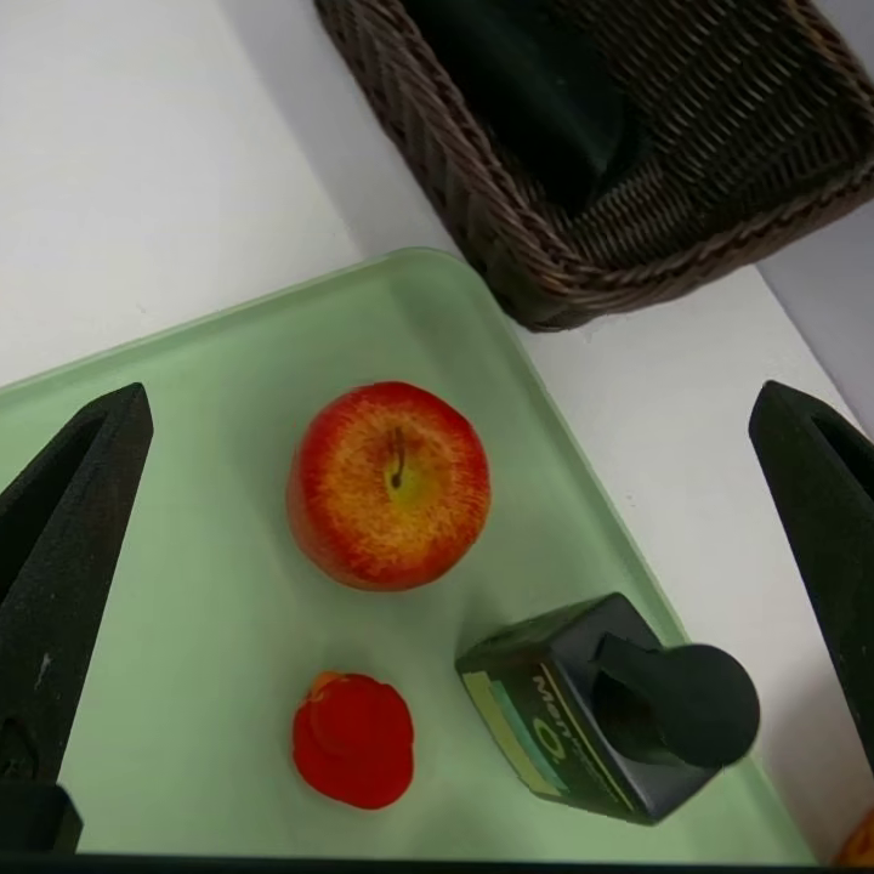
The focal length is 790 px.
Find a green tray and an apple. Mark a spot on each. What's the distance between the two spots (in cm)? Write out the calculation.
Green tray: pixel (231, 623), depth: about 31.6 cm
Apple: pixel (387, 477), depth: about 28.5 cm
Difference across the image: about 8.7 cm
Depth difference = 31.6 - 28.5 = 3.1 cm
Total distance = sqrt(difference across the image^2 + depth difference^2) = sqrt(8.7^2 + 3.1^2) = 9.2 cm
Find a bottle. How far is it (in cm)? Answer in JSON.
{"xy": [619, 714], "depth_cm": 21.8}
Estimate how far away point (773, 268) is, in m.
0.43
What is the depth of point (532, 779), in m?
0.30
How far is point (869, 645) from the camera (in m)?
0.09
